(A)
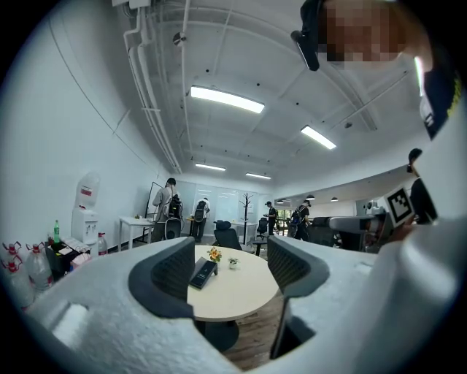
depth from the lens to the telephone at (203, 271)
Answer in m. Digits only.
0.53

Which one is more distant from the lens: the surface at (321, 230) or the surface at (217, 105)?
surface at (217, 105)

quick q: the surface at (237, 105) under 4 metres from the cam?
yep

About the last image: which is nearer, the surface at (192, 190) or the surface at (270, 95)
surface at (270, 95)

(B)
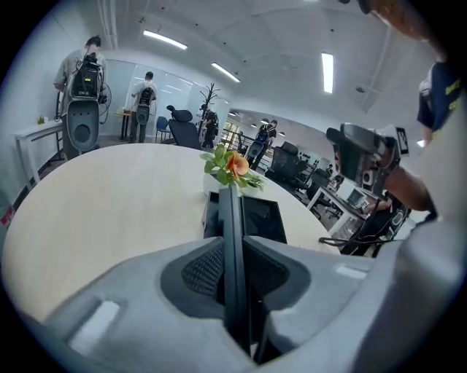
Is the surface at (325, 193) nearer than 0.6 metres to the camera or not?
nope

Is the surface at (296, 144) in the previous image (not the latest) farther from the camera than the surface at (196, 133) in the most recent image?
yep

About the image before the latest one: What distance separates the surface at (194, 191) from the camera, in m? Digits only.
5.24

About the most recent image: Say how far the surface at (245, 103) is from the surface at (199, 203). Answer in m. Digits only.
5.78

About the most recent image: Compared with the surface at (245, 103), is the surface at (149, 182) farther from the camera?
nope

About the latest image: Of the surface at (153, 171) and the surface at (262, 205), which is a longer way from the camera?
surface at (153, 171)

